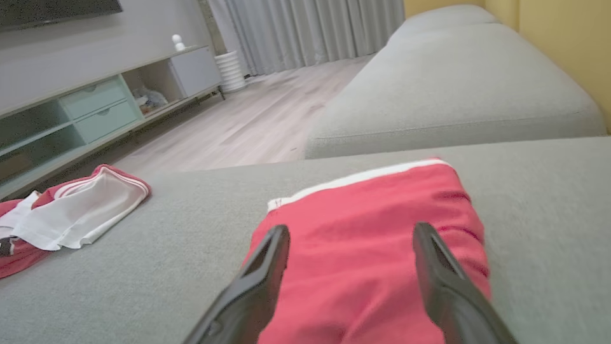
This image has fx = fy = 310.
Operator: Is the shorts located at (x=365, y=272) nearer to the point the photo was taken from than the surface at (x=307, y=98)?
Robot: yes
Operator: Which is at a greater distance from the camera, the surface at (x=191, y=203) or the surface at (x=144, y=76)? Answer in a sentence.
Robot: Of the surface at (x=191, y=203) and the surface at (x=144, y=76), the one with the larger depth is the surface at (x=144, y=76).
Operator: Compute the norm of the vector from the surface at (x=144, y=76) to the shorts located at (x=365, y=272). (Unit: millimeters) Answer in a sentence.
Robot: The distance of the surface at (x=144, y=76) from the shorts located at (x=365, y=272) is about 3158mm.
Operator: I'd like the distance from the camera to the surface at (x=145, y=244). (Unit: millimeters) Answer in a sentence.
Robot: The range from the camera to the surface at (x=145, y=244) is 352mm.
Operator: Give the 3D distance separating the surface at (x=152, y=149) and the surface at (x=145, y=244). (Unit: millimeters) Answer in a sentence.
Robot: The vector from the surface at (x=152, y=149) to the surface at (x=145, y=244) has a length of 2169mm.
